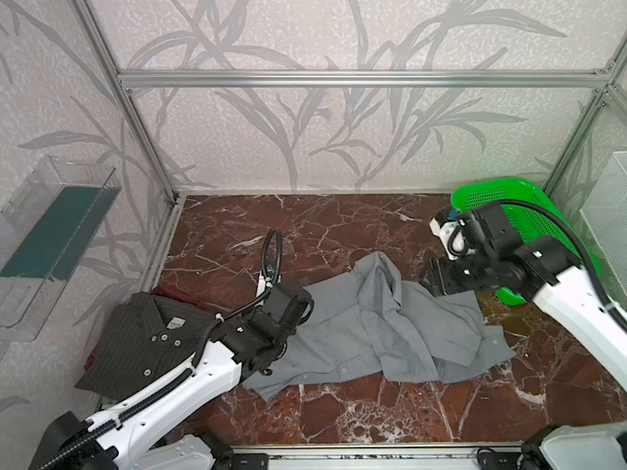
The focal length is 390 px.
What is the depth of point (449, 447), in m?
0.812
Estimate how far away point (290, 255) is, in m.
1.104
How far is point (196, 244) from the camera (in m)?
1.127
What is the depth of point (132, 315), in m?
0.903
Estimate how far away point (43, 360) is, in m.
0.763
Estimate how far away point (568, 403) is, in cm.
84.8
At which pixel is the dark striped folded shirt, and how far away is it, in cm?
(141, 327), 88.7 cm
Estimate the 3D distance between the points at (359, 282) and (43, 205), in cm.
68.3
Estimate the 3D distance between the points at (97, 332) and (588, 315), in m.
0.982
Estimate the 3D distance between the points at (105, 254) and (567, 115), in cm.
125.9
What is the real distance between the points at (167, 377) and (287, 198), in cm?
80.4
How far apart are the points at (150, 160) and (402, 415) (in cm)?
95.1
